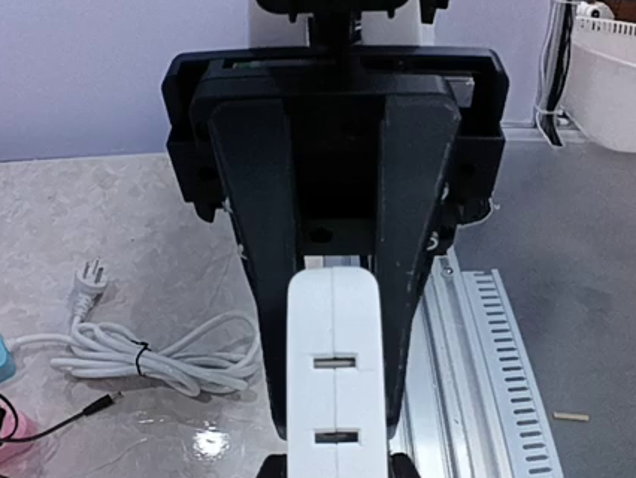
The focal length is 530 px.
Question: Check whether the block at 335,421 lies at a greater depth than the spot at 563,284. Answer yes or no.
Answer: no

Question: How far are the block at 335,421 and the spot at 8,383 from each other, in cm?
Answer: 44.2 cm

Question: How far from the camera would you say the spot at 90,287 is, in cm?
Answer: 47.4 cm

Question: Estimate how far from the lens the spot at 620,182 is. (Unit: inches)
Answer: 25.2 in

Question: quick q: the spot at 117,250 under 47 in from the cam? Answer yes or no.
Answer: yes

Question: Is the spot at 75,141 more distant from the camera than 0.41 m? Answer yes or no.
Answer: yes

